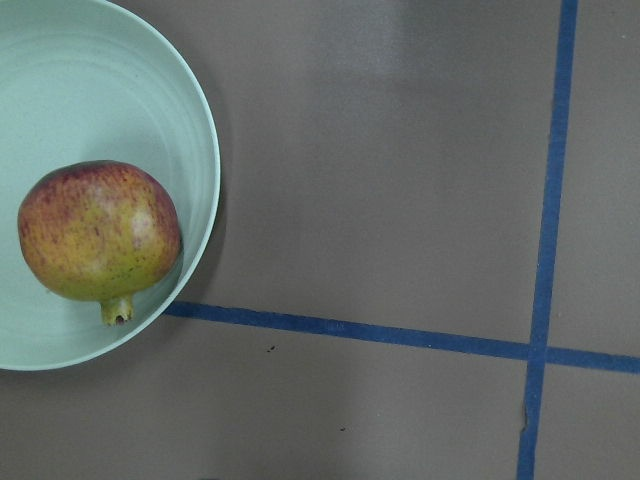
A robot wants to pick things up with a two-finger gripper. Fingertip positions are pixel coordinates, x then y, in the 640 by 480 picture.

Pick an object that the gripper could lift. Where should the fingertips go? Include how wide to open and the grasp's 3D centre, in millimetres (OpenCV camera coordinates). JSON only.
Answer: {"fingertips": [[58, 298], [154, 164]], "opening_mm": 90, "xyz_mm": [-117, -4, 253]}

